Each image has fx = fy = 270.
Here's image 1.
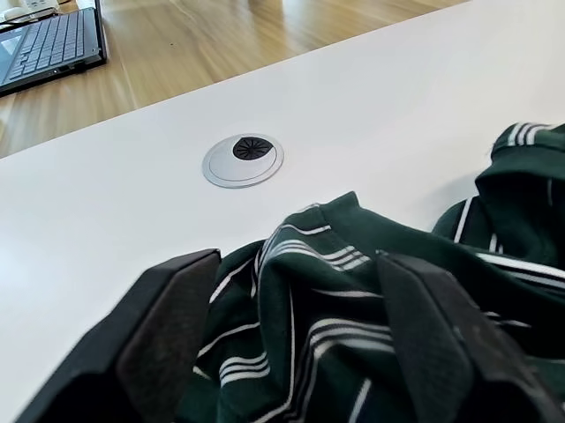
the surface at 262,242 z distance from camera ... 138 mm.
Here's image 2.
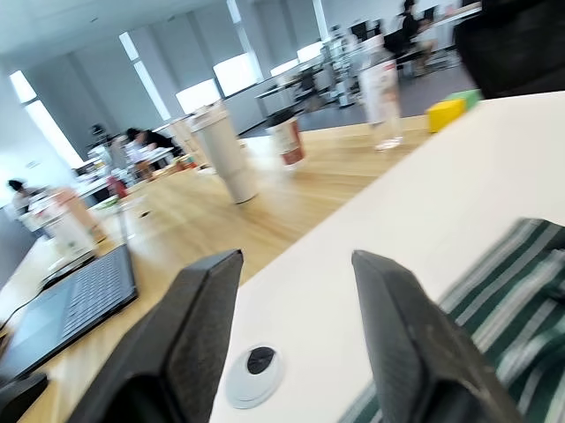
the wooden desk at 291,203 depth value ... 502 mm.
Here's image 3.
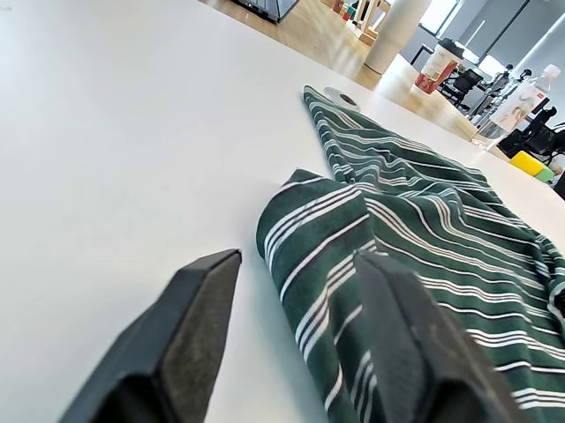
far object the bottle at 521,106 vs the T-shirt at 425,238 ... The bottle.
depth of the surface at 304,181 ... 156 mm.
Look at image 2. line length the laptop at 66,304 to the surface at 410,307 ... 599 mm.
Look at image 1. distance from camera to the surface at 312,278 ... 109 mm.
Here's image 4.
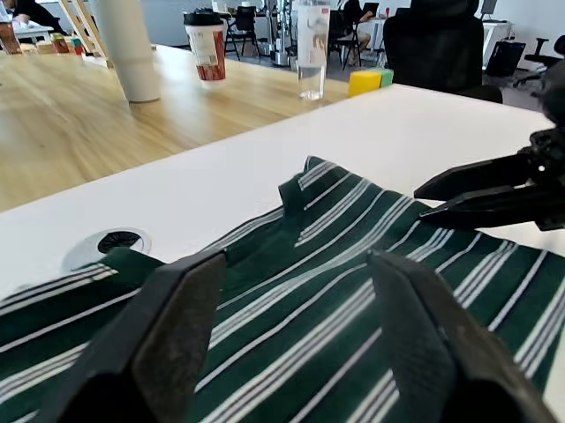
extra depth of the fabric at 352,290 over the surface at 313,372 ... 34 mm.
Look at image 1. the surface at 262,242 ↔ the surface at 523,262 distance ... 112 mm.
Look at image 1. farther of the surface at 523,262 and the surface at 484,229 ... The surface at 484,229.
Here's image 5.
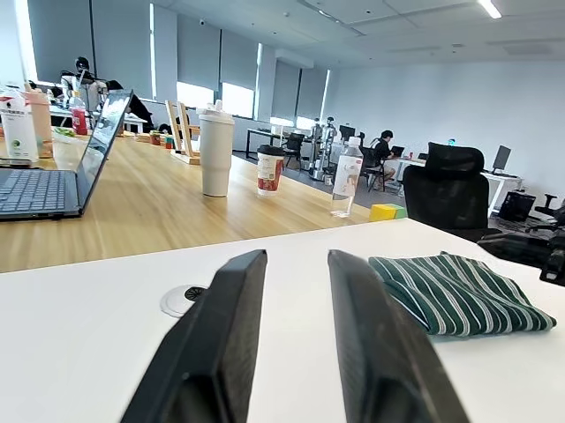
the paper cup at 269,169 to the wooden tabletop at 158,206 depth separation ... 213 mm.
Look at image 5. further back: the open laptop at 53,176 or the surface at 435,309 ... The open laptop at 53,176.
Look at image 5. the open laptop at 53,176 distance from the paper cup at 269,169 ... 489 mm.
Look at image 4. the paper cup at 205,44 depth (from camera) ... 546 mm.
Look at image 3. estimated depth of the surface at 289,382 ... 119 mm.
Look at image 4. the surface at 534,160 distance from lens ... 195 mm.
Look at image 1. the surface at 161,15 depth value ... 458 mm.
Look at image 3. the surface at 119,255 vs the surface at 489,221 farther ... The surface at 489,221.
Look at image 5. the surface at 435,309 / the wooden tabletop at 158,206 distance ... 503 mm.
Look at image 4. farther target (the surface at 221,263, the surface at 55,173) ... The surface at 55,173.
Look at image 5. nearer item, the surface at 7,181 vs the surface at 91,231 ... The surface at 91,231.
